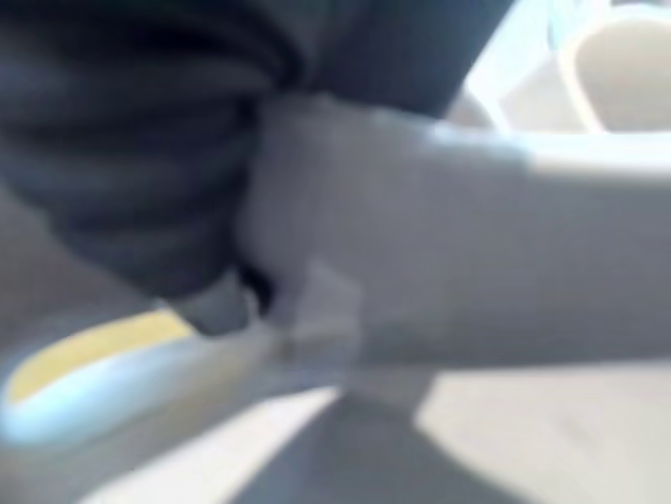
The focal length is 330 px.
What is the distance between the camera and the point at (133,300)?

approximately 7.8 centimetres

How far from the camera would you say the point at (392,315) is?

approximately 9.5 centimetres

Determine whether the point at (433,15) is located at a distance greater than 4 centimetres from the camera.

yes

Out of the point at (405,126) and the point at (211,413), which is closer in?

the point at (405,126)

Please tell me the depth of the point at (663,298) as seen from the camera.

approximately 8.0 centimetres

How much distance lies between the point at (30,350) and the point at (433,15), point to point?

approximately 11.8 centimetres

